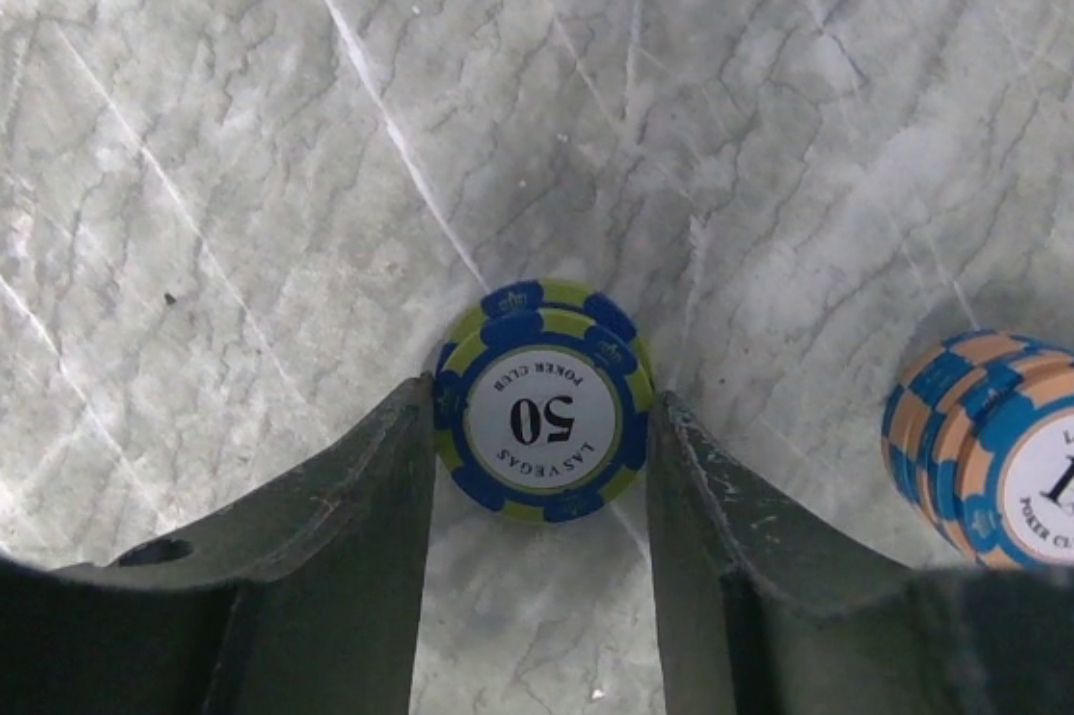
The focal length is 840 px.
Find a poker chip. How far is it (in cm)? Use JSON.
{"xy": [540, 388], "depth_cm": 14.5}
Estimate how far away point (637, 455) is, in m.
0.149
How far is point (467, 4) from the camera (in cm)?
14.2
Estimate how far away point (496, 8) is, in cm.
14.2
